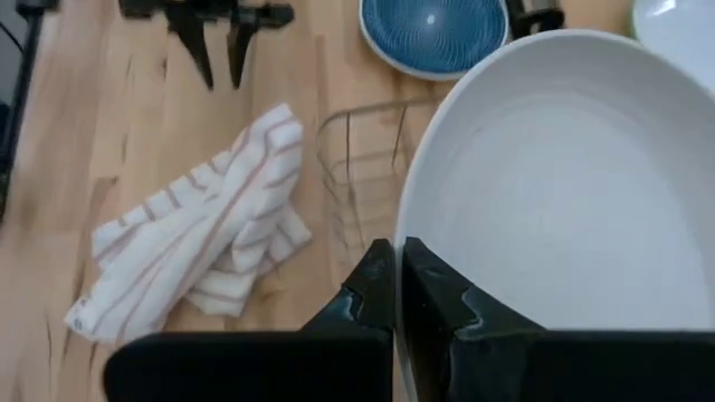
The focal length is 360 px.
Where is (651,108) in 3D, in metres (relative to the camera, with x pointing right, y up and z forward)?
(0.117, 0.037, 0.142)

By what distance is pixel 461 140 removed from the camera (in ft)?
0.42

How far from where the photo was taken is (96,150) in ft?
1.60

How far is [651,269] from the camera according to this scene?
14.3 cm

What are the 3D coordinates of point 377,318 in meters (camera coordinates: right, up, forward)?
(0.003, -0.020, 0.062)

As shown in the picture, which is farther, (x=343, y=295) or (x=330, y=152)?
(x=330, y=152)

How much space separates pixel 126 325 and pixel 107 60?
1.258 ft

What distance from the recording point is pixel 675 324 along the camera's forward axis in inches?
5.58

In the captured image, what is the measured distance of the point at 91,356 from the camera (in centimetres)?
41.8

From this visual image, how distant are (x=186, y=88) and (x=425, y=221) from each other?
0.51 m

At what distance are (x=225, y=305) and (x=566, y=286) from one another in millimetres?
374

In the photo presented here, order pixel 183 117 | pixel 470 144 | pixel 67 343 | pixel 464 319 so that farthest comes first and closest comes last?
pixel 183 117, pixel 67 343, pixel 470 144, pixel 464 319

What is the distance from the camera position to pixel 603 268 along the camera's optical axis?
0.14 meters

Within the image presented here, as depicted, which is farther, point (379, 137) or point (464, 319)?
point (379, 137)

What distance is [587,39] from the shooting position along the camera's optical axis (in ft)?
0.43

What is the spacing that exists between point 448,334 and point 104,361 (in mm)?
499

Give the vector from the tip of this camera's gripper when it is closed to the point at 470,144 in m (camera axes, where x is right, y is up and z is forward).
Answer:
(0.030, 0.039, 0.020)

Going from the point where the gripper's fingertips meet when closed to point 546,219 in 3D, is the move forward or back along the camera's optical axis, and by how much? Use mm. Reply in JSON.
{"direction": "forward", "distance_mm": 28}

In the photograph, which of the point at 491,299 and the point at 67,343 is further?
the point at 67,343

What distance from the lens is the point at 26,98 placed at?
0.50 meters

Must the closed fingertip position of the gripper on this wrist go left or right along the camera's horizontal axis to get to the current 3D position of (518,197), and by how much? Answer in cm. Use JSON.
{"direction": "right", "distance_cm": 5.0}

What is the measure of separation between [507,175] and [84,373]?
508mm

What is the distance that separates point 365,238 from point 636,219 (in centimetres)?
34.9

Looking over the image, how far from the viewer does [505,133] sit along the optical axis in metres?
0.14

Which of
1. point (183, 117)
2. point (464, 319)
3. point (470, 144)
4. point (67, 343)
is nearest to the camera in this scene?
point (464, 319)

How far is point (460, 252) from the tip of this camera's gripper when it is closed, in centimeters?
3.0

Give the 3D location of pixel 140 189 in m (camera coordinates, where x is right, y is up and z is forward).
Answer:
(-0.287, 0.015, 0.475)
